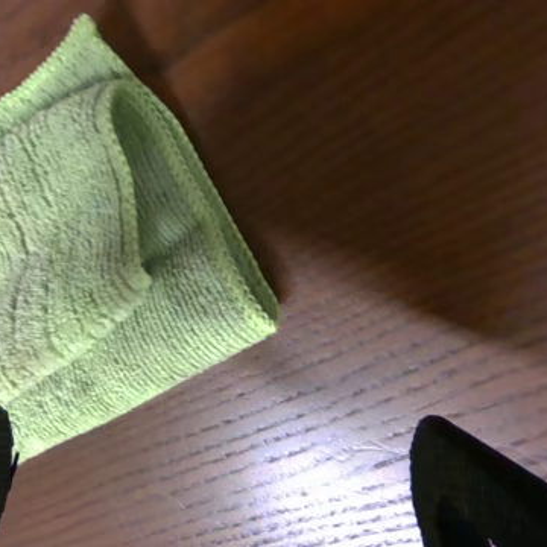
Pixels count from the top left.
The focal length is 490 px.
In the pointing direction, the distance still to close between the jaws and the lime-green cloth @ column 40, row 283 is 2.3 in.
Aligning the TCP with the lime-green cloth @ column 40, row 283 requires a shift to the left.
